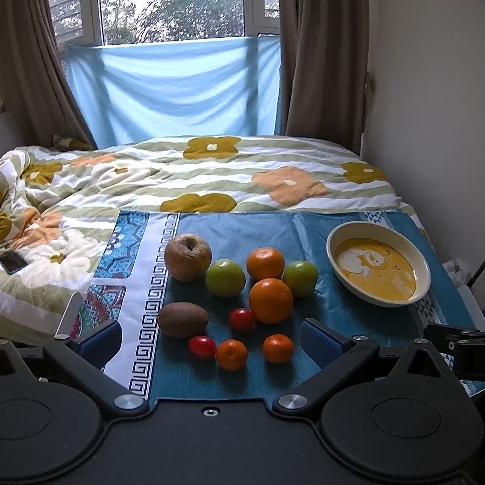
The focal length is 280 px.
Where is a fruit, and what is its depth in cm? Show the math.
Position in the image: (227, 291)
Opposite edges: (205, 278), (245, 278)
Apparent size = 245 - 205 = 40 px
Physical size ≈ 5.7 cm
Depth = focal length · physical size / apparent size = 280 · 5.7 / 40 = 39.9 cm
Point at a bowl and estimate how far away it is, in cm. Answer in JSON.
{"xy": [378, 269], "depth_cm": 42.6}
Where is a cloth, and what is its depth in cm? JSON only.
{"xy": [309, 231], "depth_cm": 51.5}
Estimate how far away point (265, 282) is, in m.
0.36
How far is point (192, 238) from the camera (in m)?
0.42
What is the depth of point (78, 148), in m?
1.54
